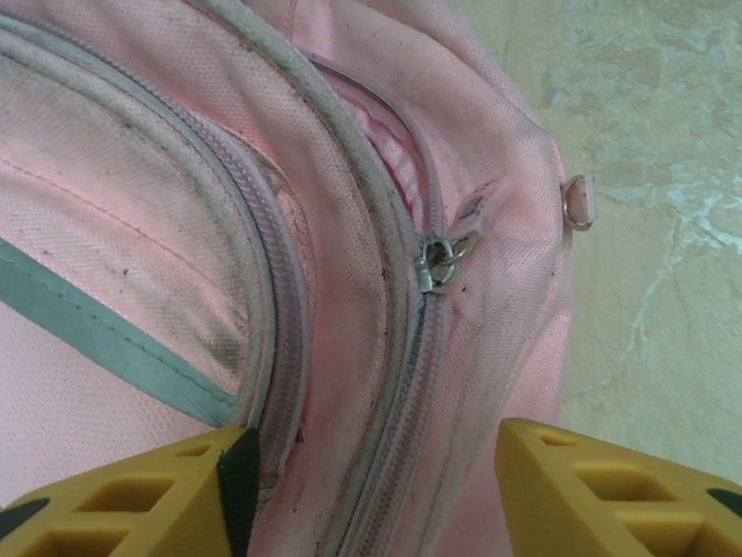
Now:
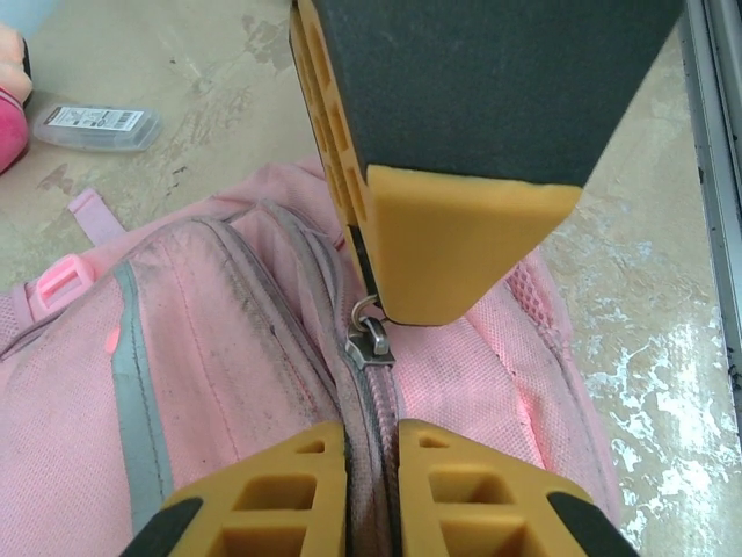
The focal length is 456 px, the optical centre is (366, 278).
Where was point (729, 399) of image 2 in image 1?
out of view
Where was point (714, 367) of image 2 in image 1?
out of view
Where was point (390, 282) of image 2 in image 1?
moved
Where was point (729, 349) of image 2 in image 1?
out of view
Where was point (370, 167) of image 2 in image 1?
moved
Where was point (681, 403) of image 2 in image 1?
out of view
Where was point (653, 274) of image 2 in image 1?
out of view
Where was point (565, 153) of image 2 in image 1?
moved
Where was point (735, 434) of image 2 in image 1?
out of view
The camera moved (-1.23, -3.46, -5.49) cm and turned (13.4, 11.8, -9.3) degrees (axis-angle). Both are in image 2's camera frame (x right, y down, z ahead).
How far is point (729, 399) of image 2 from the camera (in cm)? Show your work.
In image 1: out of view, so can't triangulate
Depth by eye: about 21.4 cm
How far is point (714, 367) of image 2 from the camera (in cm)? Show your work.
In image 1: out of view, so can't triangulate
Depth by eye: about 22.2 cm
